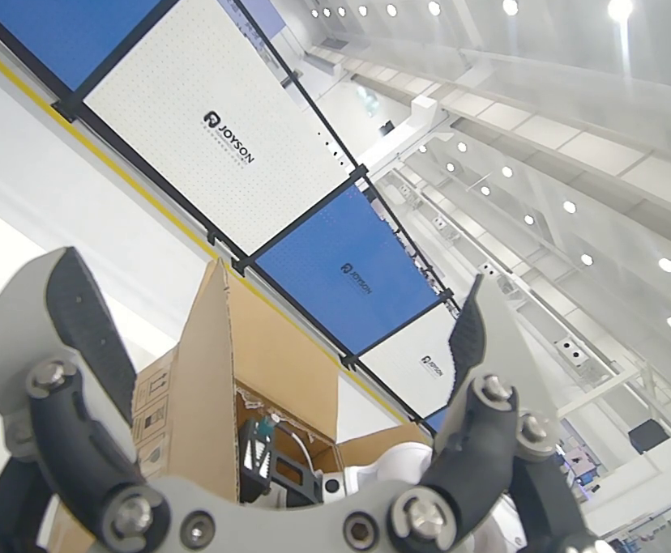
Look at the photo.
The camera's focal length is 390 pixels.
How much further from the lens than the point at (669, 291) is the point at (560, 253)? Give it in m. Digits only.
1.66
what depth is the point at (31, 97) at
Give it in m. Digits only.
1.76
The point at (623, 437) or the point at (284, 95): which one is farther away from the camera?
point at (623, 437)
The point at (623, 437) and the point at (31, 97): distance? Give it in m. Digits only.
7.40
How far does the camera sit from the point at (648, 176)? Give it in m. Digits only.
5.07
